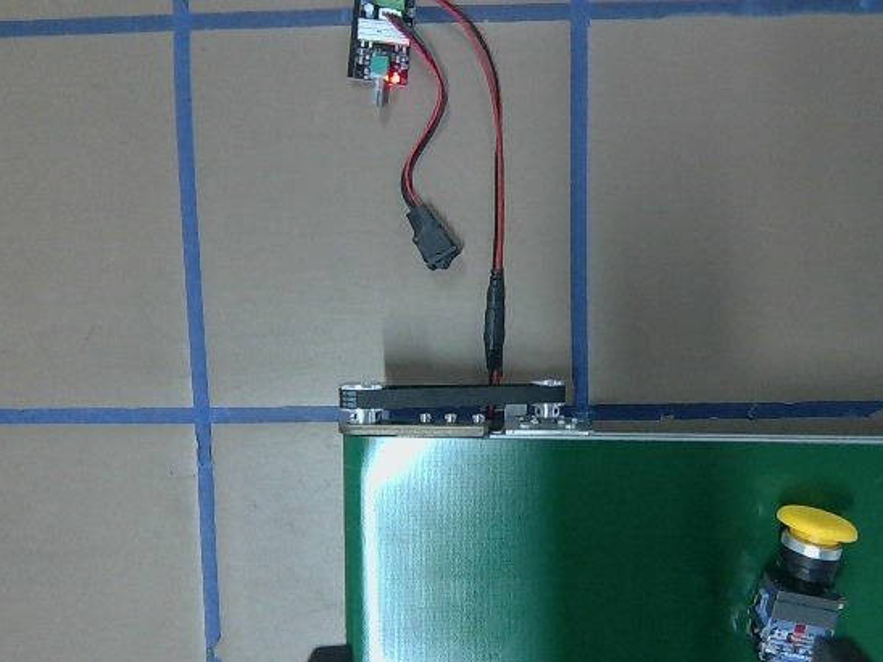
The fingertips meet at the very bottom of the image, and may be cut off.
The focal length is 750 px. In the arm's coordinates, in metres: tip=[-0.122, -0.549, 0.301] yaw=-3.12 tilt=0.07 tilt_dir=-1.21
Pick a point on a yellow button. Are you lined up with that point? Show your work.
Yellow button: at (816, 527)
Spot straight below the gripper: (555, 475)
Offset right in the image ≈ 0.129 m
Offset up in the image ≈ -0.026 m
Image right, in the arm's axes = (cos(yaw), sin(yaw)) = (cos(-3.12), sin(-3.12)) = (-1.000, -0.022)
Image up, in the arm's axes = (-sin(yaw), cos(yaw)) = (0.022, -1.000)
Move = offset right × image right + offset up × image up = 0.129 × (-1.000, -0.022) + (-0.026) × (0.022, -1.000) = (-0.130, 0.023) m
Goal = tip + move = (-0.122, -0.549) + (-0.130, 0.023) = (-0.252, -0.526) m
Distance to move = √((-0.130)² + 0.023²) = 0.132 m
Lined up (within 0.02 m)? 0.132 ≥ 0.02, so no
